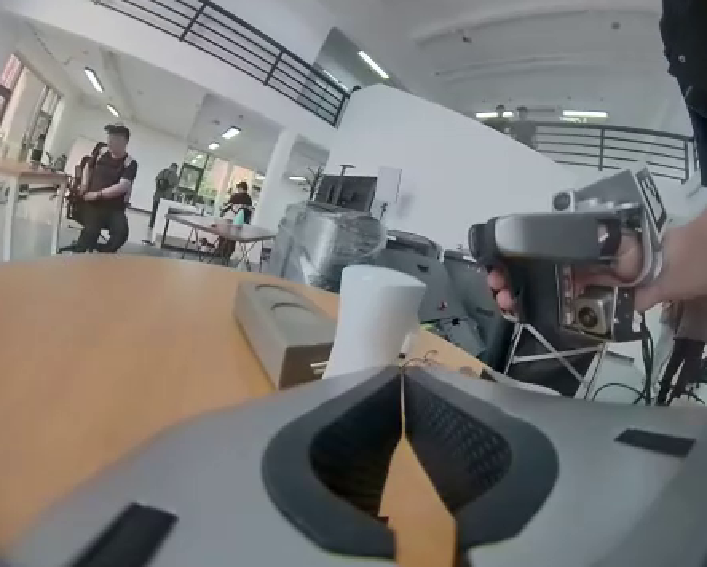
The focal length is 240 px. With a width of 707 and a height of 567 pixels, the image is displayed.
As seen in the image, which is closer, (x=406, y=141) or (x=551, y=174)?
(x=551, y=174)

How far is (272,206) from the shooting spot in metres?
5.525

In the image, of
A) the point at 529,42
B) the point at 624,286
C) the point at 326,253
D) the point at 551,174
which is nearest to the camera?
the point at 624,286

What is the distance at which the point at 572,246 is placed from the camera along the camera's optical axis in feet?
0.422

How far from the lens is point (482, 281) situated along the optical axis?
1.885 metres

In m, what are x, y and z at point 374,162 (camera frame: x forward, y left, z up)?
(4.420, -0.354, 2.424)

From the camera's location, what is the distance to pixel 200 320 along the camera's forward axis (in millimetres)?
572

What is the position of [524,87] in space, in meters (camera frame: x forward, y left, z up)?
(5.037, -5.523, 6.512)

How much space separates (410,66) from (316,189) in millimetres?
5729

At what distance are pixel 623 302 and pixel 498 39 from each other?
8.544 meters

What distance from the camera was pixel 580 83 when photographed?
11.995ft

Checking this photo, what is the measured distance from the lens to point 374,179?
383.5cm

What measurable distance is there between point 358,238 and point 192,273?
1268 millimetres

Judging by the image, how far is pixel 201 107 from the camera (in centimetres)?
462.1

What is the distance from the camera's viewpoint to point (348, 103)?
5216 mm

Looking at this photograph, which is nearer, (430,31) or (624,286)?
(624,286)

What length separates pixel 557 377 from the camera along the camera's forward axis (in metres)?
1.507

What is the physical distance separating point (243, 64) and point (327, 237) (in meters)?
5.303

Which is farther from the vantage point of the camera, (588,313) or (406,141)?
(406,141)

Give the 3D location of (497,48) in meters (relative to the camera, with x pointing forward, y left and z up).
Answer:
(4.130, -3.936, 6.832)

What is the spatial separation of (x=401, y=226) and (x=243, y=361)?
3.726 m

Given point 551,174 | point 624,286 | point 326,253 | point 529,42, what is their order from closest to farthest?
point 624,286, point 326,253, point 551,174, point 529,42

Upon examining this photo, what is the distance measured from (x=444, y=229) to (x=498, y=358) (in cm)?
213.5
